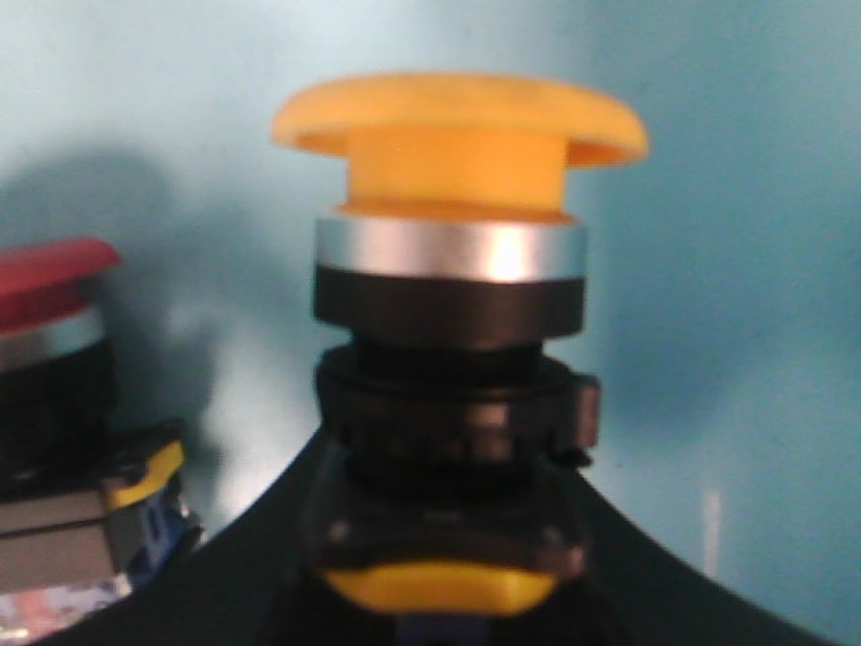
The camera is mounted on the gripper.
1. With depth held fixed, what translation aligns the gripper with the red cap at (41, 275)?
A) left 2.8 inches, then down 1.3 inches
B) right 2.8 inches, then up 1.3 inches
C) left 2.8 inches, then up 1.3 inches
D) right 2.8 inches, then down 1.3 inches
C) left 2.8 inches, then up 1.3 inches
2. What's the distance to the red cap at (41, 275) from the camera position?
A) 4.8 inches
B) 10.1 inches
A) 4.8 inches
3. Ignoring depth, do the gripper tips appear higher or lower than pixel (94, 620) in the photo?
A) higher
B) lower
A) higher
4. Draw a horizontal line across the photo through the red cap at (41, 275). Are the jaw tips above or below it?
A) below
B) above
A) below
